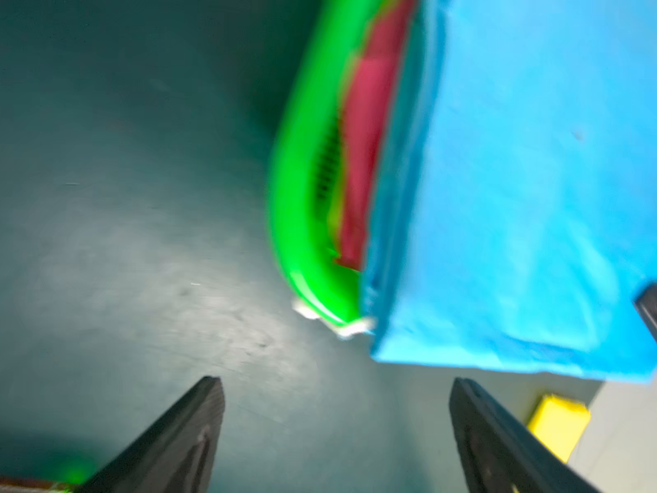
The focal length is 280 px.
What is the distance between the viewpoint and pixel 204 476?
88 millimetres

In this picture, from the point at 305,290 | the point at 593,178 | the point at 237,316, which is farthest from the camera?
the point at 237,316

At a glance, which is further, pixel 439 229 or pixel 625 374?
pixel 625 374

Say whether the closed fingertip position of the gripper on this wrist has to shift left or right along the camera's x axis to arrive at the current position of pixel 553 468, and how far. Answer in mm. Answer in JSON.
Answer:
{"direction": "right", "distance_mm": 44}

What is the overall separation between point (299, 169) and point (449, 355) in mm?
111

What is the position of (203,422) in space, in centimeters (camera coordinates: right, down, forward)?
(-3.8, 5.0, 8.7)

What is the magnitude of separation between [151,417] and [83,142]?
0.592 feet

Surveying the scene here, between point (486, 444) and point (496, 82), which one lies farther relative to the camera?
point (496, 82)

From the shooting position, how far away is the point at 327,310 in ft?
0.43

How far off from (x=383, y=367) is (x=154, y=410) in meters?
0.21

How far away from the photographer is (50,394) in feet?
0.59

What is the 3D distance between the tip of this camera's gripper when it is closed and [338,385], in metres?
0.20

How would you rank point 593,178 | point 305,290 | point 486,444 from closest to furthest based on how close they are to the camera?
1. point 486,444
2. point 305,290
3. point 593,178

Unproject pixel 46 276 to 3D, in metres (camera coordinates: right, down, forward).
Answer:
(-0.160, 0.016, 0.163)

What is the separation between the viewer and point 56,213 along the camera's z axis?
0.515 ft

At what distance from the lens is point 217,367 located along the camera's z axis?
220 mm

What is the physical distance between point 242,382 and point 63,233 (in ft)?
0.51

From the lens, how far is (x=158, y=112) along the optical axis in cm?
16.1

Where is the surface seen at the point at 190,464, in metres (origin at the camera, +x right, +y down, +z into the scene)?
(-0.040, 0.060, 0.084)

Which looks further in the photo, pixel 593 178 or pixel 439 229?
pixel 593 178

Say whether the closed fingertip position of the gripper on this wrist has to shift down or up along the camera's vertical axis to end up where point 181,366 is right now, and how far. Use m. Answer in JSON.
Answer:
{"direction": "down", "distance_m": 0.034}

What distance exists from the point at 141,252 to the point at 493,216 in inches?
8.13

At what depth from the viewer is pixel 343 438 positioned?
30.1 centimetres

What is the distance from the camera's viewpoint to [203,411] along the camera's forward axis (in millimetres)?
86

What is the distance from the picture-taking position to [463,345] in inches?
5.49

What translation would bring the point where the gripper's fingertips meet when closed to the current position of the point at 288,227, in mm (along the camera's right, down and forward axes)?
(-20, -56, 16)

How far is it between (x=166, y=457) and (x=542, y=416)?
2.030ft
